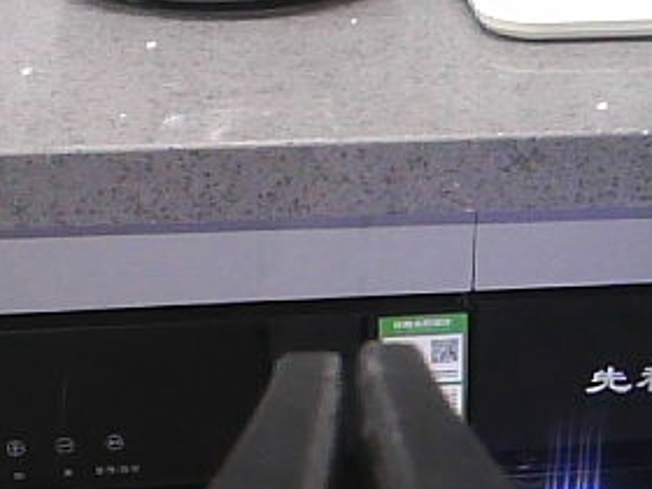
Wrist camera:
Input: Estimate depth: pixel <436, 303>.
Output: 0.58 m.
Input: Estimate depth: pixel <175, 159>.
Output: 0.52 m.
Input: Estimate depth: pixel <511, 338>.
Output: 0.59 m.
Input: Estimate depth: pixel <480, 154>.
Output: 0.53 m.
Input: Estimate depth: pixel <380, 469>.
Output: 0.10 m.
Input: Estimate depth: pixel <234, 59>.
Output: 0.63 m.
